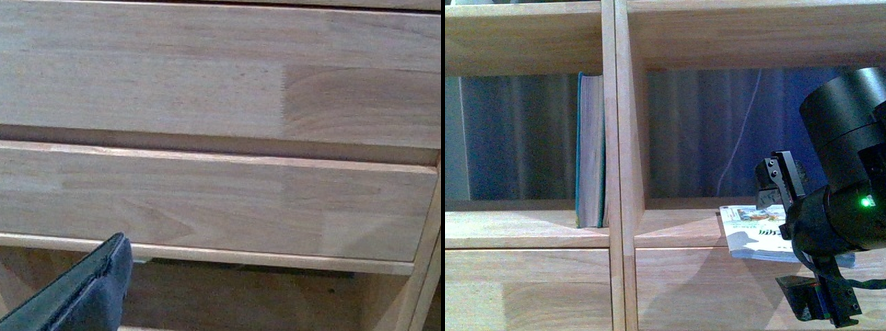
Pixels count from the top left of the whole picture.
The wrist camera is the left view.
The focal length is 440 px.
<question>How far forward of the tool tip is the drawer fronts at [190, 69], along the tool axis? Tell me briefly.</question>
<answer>About 314 mm along the axis.</answer>
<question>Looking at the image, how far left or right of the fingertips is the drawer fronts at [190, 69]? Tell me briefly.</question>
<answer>Something like 77 mm left.</answer>
